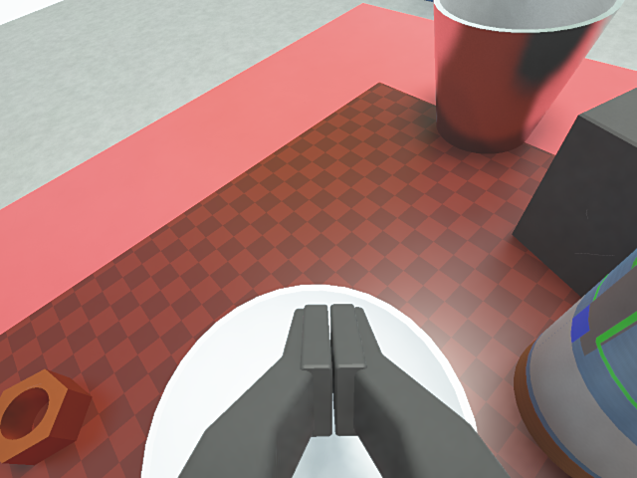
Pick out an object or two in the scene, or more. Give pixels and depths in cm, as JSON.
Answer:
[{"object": "cup", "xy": [508, 65], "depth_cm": 17.2}, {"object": "nut", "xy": [54, 424], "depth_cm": 14.4}]

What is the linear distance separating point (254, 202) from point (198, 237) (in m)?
0.043

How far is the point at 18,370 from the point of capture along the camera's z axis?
179mm

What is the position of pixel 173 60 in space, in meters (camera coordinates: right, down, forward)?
(-0.940, -1.159, 2.201)

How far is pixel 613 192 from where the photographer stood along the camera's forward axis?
5.05 inches

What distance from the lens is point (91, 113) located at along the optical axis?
1.937 metres

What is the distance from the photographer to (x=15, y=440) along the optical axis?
14.2cm

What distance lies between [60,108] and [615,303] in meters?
2.637

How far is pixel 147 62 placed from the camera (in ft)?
7.324

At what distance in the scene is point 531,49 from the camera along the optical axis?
162 mm

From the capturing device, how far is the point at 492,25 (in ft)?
0.743

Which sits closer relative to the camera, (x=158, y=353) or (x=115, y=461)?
(x=115, y=461)

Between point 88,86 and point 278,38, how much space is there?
1239mm

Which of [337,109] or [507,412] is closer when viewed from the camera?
[507,412]

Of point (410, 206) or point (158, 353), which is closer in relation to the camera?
point (158, 353)

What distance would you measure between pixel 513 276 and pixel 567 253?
0.085ft

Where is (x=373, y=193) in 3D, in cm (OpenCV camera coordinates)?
(3.6, -2.9, 22.0)

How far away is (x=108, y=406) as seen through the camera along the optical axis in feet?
0.532
